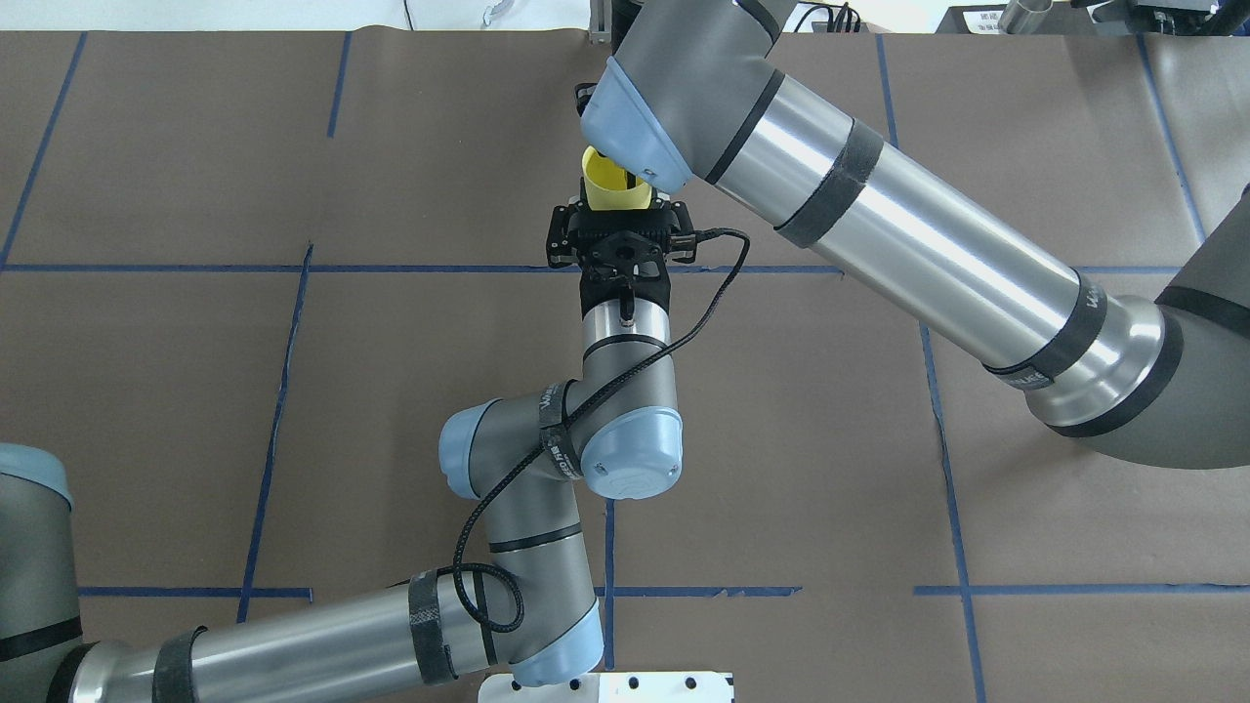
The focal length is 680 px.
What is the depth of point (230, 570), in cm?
76.1
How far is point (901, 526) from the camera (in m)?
0.788
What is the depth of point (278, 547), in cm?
76.7
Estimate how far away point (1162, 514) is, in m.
0.794
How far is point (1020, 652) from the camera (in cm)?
73.8
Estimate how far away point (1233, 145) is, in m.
0.976
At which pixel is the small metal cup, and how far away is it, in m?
(1020, 17), 1.077 m
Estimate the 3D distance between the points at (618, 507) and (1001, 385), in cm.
49.7
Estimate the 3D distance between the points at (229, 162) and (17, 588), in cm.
66.3
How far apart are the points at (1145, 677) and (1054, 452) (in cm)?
24.8
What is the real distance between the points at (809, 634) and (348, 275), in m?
0.709
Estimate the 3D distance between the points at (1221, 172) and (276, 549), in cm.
132.6
